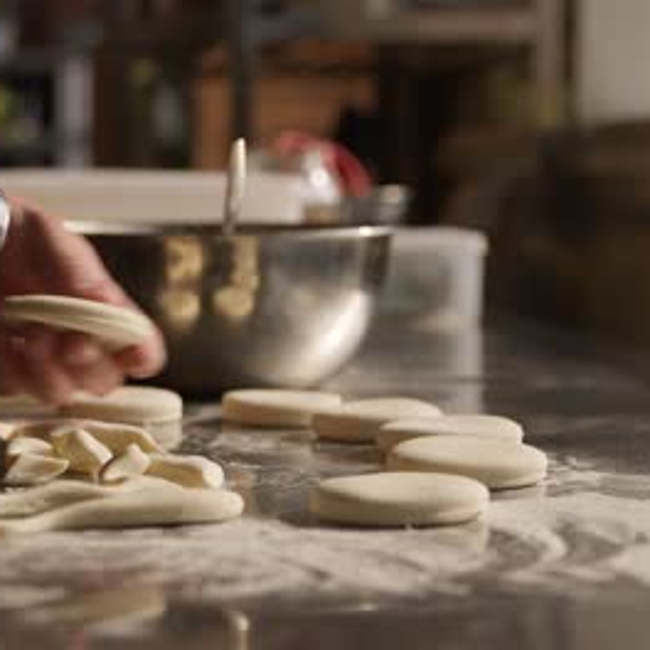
**Question:** I want to know how far the raw dough located at (65, 510) is from the camera. Measure in metres.
**Answer:** It's roughly 1.15 metres from the lens.

**Question:** Distance between the stainless steel bowl located at (249, 299) and the raw dough located at (65, 510) please
Measure in metres.
**Answer:** roughly 0.41 metres

**Question:** Tell me the distance from the viewpoint to the stainless steel bowl located at (249, 299). Measure in metres.
**Answer:** The stainless steel bowl located at (249, 299) sits about 1.53 metres away.

**Question:** camera distance: point (523, 466) less than point (365, 279)?
**Answer:** Yep.

**Question:** is point (237, 417) more distant from the lens than point (52, 508)
**Answer:** Yep.

**Question:** Between point (237, 417) and point (52, 508), what's the distance (metres)?
**Answer:** Straight line: 0.29 metres.

